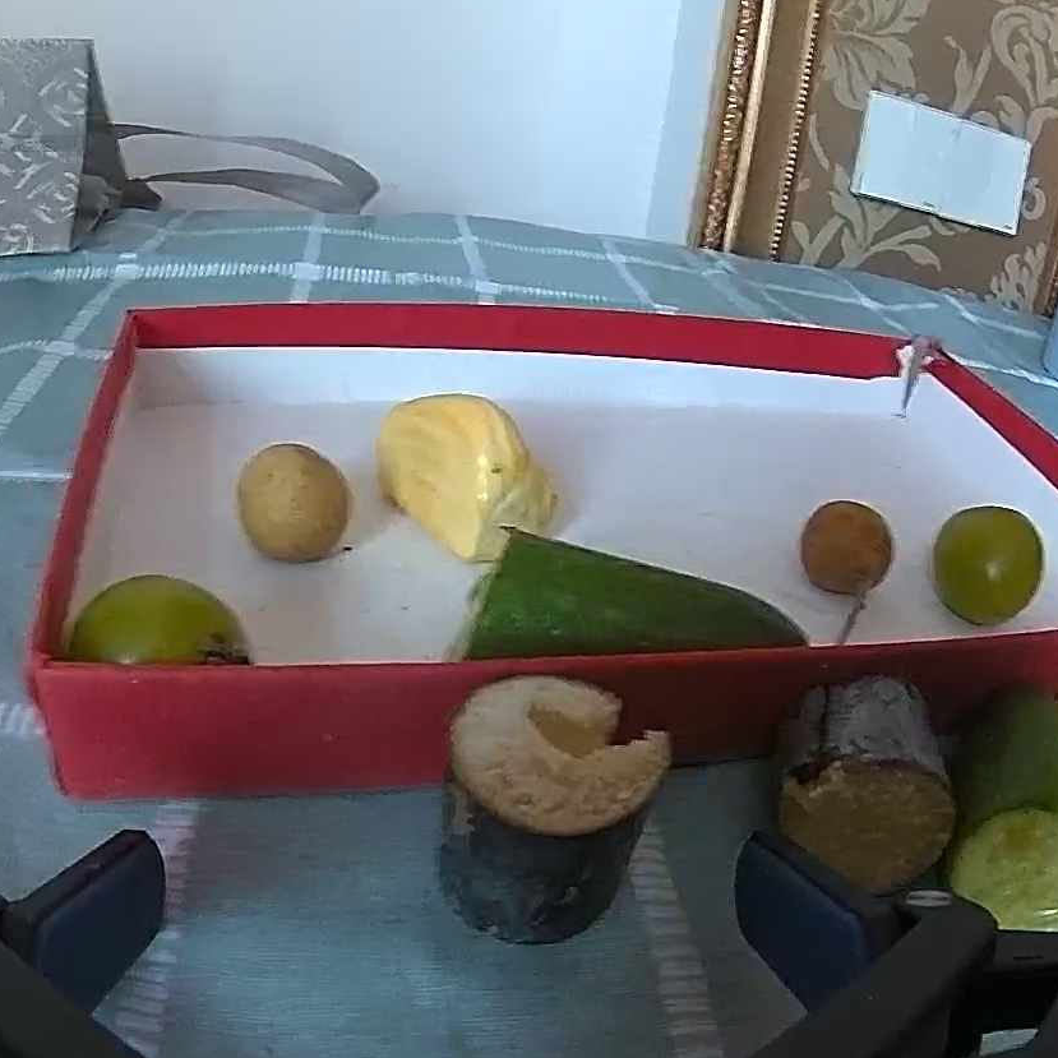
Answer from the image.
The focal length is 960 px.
With the gripper at the image centre, which of its sides is less likely to bump the brownish-yellow round fruit at (287, 486), left or right?
right
If the image were cropped to keep only x < width / 2, would the brownish-yellow round fruit at (287, 486) be cut out?
no
